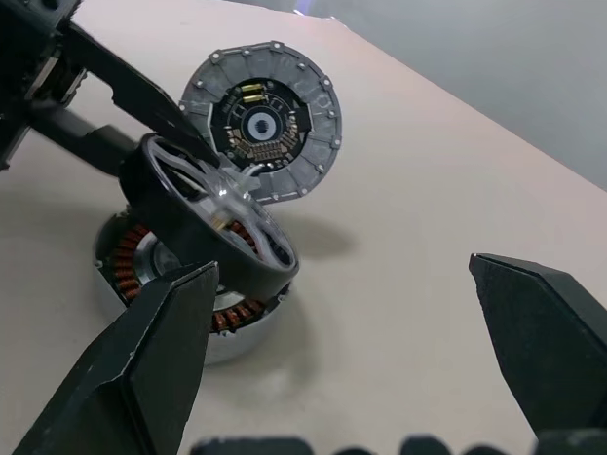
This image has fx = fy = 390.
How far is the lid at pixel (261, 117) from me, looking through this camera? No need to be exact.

roughly 21 centimetres

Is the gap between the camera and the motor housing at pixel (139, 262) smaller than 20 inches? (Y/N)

Y

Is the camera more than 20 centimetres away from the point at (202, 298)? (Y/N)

N

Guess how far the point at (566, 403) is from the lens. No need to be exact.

roughly 7 centimetres

